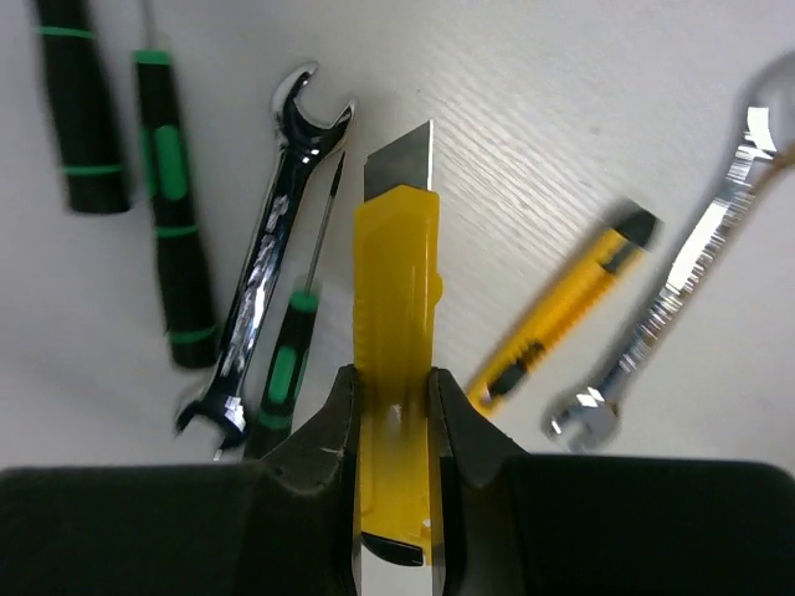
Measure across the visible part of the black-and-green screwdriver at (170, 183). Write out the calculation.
True size ≈ 1.3 cm
Opposite edges: (148, 187), (191, 181)
Apparent size = sqrt((191 - 148)^2 + (187 - 181)^2) = 43 px
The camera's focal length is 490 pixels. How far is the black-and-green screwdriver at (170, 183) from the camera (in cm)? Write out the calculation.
Distance from the camera = focal length * true size / apparent size = 490 * 1.3 / 43 = 14.8 cm
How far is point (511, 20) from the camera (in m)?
0.14
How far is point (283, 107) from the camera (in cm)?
14.6
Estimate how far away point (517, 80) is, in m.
0.15
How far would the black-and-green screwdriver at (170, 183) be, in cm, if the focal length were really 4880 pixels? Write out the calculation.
Distance from the camera = focal length * true size / apparent size = 4880 * 1.3 / 43 = 147.5 cm
